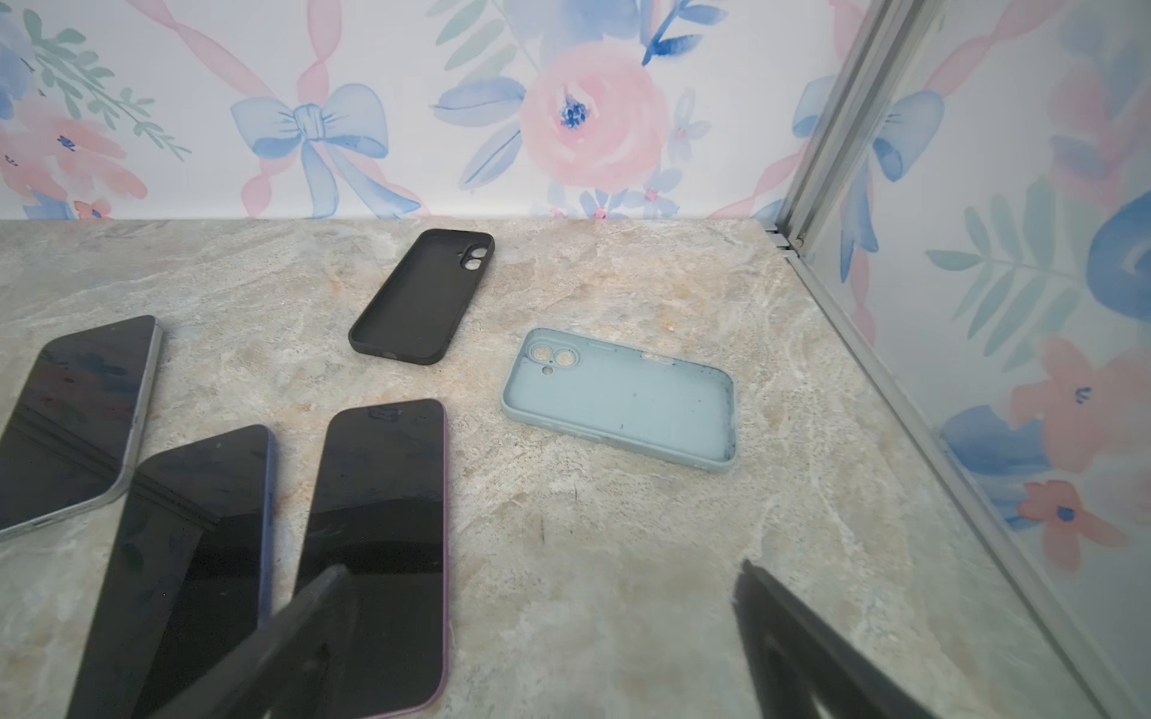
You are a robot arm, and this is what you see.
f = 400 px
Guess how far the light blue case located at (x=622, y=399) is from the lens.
Around 26.5 centimeters
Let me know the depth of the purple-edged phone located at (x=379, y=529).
Around 20.7 centimeters
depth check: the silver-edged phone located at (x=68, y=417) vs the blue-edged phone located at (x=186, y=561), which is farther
The silver-edged phone
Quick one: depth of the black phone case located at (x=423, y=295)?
Around 33.0 centimeters
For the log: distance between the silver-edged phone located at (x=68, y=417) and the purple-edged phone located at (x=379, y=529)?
Around 22.4 centimeters
